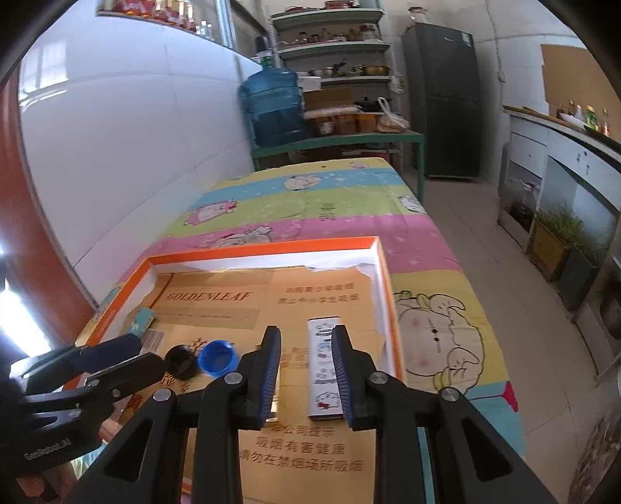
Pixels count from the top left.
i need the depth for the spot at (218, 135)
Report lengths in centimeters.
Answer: Around 69.4cm.
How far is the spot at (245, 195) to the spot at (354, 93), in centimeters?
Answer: About 201.6cm, straight-line.
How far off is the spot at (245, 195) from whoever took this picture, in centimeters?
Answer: 49.9cm from the camera.
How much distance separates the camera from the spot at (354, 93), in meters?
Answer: It's roughly 1.733m from the lens.
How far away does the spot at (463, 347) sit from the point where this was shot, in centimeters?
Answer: Roughly 15.1cm.
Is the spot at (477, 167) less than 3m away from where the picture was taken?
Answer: Yes.
